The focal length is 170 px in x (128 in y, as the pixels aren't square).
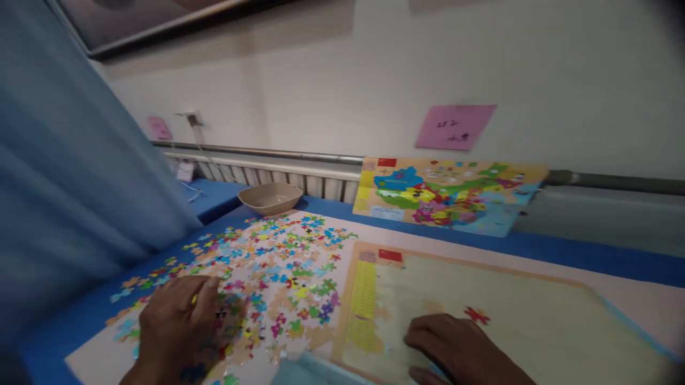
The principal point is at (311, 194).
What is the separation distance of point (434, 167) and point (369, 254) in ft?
1.226

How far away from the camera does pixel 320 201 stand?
28.14 inches

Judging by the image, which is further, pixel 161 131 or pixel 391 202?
pixel 161 131

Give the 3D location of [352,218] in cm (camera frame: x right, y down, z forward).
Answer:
(14.0, 11.0, 57.8)

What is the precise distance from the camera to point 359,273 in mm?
375

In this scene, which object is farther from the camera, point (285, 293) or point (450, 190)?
point (450, 190)

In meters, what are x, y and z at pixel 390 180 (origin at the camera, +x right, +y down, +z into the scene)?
(0.253, -0.059, 0.545)

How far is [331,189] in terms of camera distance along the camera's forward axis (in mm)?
700

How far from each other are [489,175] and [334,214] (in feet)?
1.461

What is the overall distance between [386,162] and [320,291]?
1.611 feet

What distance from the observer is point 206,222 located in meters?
0.579

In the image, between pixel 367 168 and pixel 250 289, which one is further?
pixel 367 168

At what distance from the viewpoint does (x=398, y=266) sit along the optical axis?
389 millimetres

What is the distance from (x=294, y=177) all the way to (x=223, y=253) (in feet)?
1.488

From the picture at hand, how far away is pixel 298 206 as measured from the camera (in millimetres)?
668

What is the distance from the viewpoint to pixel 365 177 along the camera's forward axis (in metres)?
0.569

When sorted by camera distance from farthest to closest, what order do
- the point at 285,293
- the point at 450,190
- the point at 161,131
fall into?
1. the point at 161,131
2. the point at 450,190
3. the point at 285,293

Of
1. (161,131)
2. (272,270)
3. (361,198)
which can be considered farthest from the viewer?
(161,131)

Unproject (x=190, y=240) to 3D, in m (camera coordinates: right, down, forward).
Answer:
(-0.357, 0.181, 0.497)

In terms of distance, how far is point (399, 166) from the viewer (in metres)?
0.519

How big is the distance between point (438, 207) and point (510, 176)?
0.620 ft

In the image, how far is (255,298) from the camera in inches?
13.04

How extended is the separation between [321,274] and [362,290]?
3.58 inches
